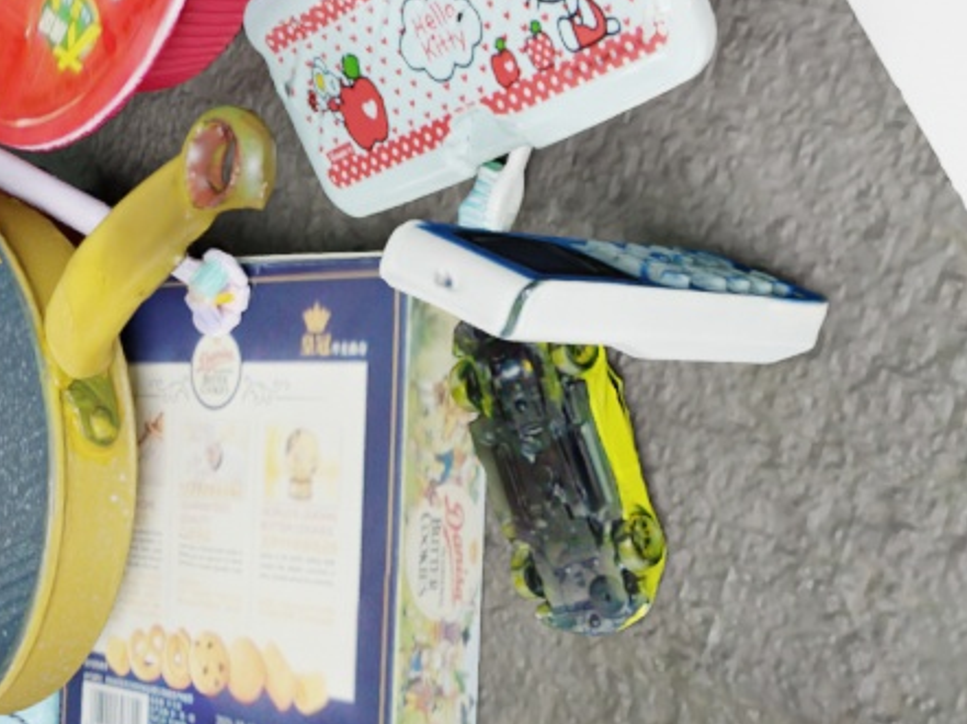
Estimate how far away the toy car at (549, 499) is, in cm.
59.4
